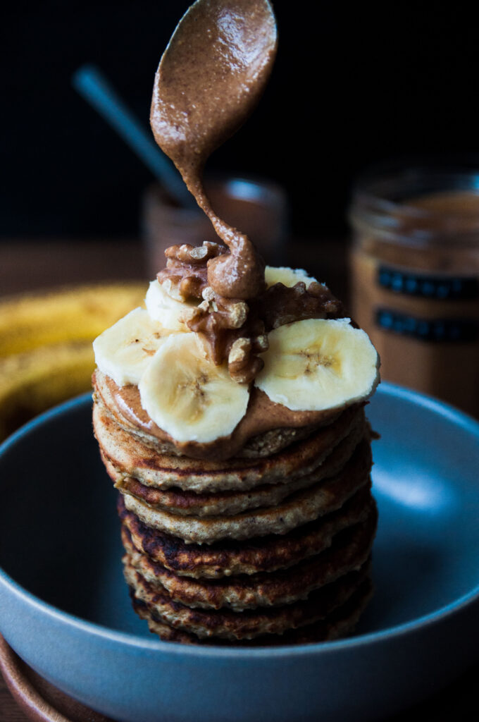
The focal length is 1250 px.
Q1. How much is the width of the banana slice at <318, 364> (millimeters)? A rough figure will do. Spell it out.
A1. Thirty-five millimetres.

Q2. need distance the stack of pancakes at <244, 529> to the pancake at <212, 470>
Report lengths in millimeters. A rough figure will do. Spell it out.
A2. Twenty-three millimetres.

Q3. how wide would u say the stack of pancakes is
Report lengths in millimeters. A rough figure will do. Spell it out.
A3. Seventy-nine millimetres.

